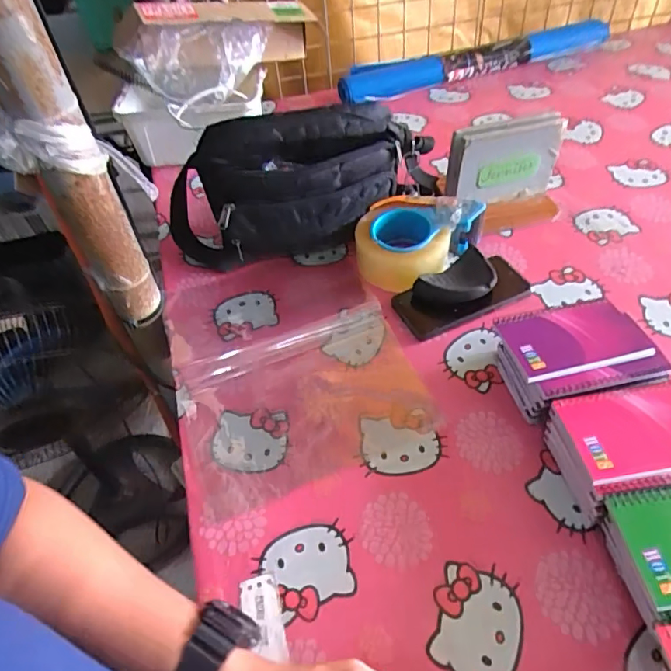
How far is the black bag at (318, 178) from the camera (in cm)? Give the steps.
Edges: (170, 205), (434, 145)
Actual size ≈ 35.4 cm
Size in the image = √((434 - 170)² + (205 - 145)²) = 271 px
Focal length ≈ 510 px
Distance = focal length · actual size / size in the image = 510 · 35.4 / 271 = 66.6 cm
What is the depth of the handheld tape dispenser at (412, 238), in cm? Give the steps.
Edges: (354, 232), (470, 231)
Actual size ≈ 15.1 cm
Size in the image = √((470 - 354)² + (232 - 231)²) = 116 px
Distance = focal length · actual size / size in the image = 510 · 15.1 / 116 = 66.4 cm
